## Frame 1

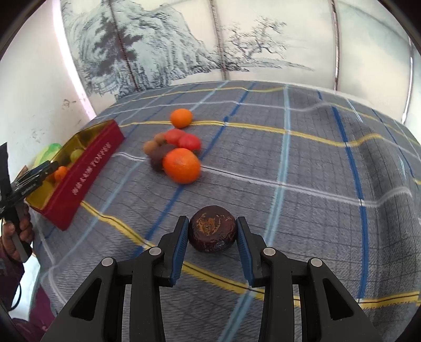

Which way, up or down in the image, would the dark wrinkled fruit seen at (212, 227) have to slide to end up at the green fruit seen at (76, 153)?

Up.

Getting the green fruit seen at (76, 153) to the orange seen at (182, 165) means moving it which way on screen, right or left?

Right.

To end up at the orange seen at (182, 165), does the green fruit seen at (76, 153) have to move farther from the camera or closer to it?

Closer.

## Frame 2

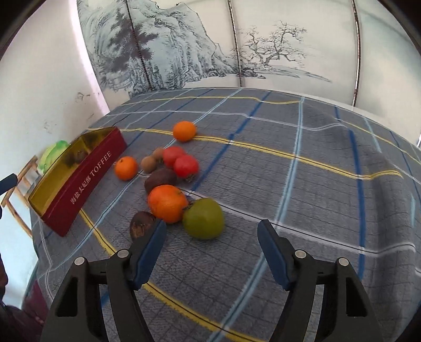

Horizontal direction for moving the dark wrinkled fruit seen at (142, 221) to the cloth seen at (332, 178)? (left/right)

Right.

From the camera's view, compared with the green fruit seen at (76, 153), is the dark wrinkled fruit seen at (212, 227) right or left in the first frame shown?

Right.

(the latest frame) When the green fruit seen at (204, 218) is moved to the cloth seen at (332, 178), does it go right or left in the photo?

Right.

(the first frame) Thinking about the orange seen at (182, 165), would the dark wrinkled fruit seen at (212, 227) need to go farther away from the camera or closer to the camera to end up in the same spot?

Farther.

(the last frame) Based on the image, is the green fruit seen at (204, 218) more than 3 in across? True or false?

False.

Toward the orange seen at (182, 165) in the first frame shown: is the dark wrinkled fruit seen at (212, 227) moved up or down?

Up.

